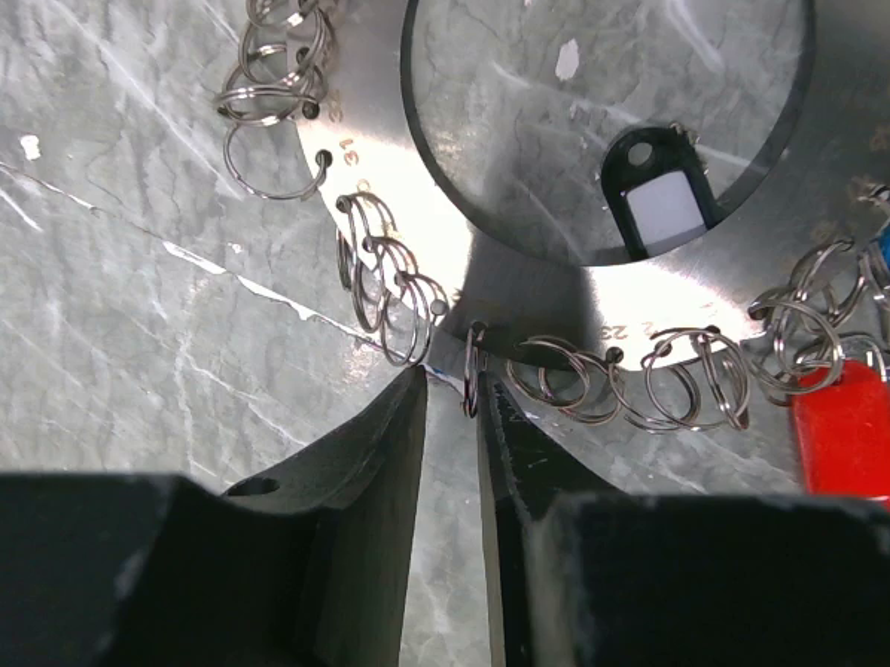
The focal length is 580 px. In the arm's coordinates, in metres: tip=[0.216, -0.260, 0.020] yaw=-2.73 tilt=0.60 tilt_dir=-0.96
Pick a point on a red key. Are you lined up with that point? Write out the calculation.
Red key: pixel (844, 425)
Spot straight below the gripper: (457, 369)
Error right in the image ≈ 0.096 m
Error up in the image ≈ -0.006 m
Image right, in the arm's axes = (cos(yaw), sin(yaw)) = (cos(-2.73), sin(-2.73)) = (-0.916, -0.400)
Image up, in the arm's axes = (-sin(yaw), cos(yaw)) = (0.400, -0.916)
Move = error right × image right + error up × image up = 0.096 × (-0.916, -0.400) + (-0.006) × (0.400, -0.916) = (-0.090, -0.033) m
New position = tip + move = (0.216, -0.260) + (-0.090, -0.033) = (0.126, -0.293) m
Length of the move = √((-0.090)² + (-0.033)²) = 0.096 m
Lined up (within 0.02 m)? 0.096 ≥ 0.02, so no
